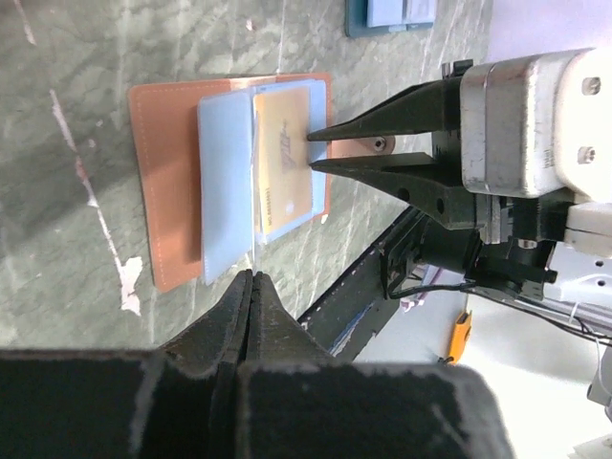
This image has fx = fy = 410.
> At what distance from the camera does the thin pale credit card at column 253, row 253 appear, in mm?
274 millimeters
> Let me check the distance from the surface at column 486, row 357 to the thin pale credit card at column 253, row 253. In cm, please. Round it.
102 centimeters
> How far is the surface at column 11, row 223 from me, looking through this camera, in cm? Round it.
15 centimeters
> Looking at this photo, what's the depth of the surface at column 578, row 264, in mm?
410 millimeters
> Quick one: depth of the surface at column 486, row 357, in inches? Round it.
44 inches
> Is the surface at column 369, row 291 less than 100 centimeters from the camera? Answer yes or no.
yes
